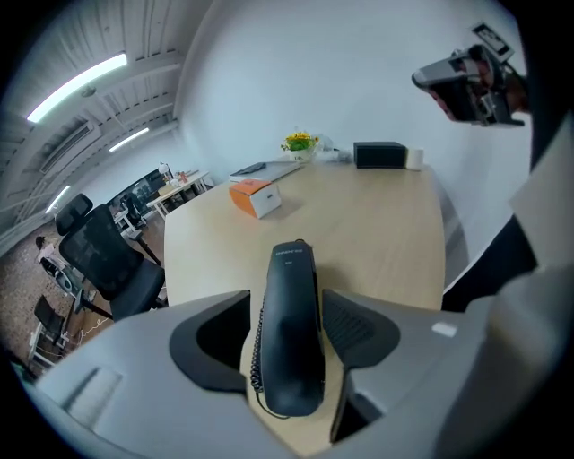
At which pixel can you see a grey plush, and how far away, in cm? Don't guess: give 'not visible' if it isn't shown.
not visible
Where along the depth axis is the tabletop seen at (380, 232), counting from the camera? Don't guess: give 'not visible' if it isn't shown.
22 cm
